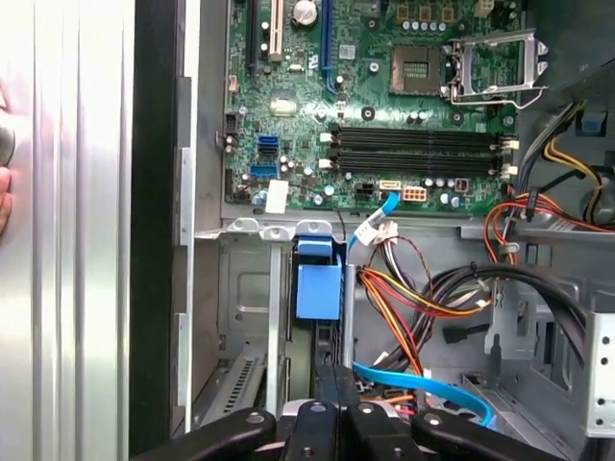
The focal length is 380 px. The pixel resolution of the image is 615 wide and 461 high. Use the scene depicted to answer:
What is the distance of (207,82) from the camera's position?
275 millimetres

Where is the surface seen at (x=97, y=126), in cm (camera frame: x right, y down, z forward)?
(-18.9, -9.8, 33.9)

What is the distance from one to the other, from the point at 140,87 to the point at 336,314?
13.6 centimetres

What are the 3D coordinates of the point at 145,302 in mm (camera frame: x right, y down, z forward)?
(-72, 30, 169)

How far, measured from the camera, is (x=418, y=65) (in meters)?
0.31

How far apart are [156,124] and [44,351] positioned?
29.9cm

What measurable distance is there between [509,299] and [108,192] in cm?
34.7

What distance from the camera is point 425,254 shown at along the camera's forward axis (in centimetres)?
33.2

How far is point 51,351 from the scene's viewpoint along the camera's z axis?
1.141 ft

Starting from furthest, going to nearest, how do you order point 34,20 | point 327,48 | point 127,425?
1. point 34,20
2. point 327,48
3. point 127,425

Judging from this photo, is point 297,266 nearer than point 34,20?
Yes

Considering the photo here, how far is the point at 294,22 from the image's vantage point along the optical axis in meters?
0.31

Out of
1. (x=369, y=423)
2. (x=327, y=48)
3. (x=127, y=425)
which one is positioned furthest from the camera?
(x=327, y=48)

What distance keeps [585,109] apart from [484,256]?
148 millimetres

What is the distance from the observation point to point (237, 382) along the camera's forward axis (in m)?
0.28

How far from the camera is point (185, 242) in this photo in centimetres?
17.3

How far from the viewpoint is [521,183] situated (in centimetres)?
31.0

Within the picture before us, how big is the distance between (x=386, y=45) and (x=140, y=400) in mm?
307

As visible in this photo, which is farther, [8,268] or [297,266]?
[8,268]

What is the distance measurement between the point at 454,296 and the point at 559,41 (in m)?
0.21

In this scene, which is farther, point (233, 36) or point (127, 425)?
point (233, 36)

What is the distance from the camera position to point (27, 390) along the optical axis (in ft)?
1.14

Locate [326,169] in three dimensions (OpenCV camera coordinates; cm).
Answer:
(1.6, -5.5, 31.7)
